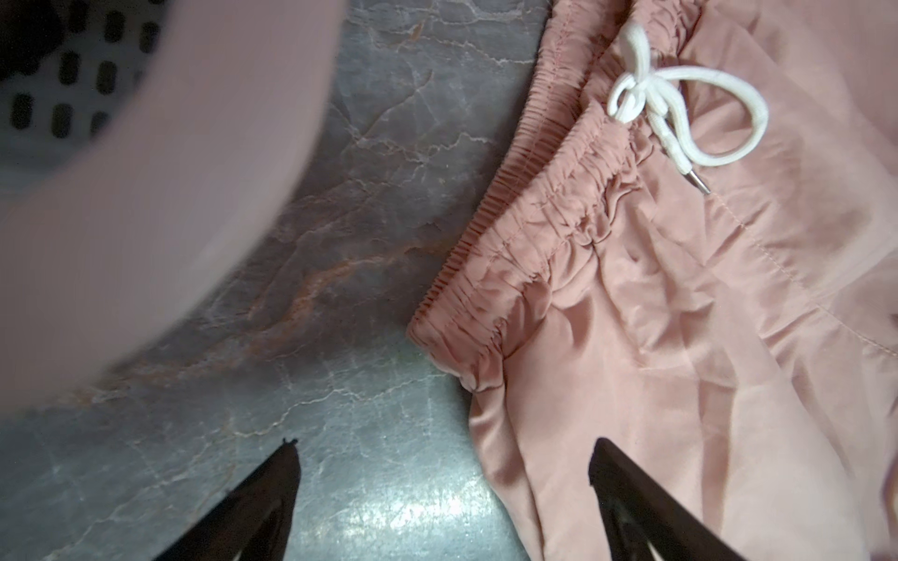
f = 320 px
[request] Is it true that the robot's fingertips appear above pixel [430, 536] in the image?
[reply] Yes.
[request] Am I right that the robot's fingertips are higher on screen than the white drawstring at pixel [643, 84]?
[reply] No.
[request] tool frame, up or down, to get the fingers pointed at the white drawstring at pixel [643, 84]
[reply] Up.
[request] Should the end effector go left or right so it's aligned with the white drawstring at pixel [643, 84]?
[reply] Right.
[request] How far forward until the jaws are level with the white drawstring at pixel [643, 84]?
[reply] Around 10.1 cm.
